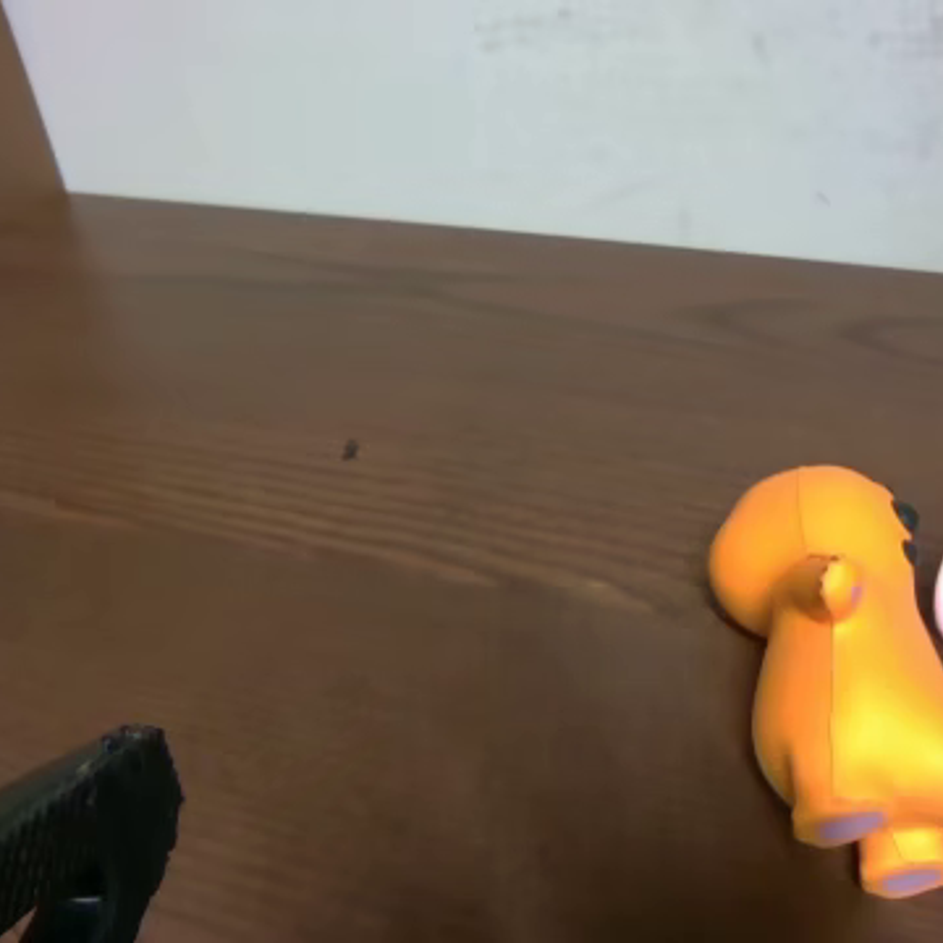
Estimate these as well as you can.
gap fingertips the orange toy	0.157 m.
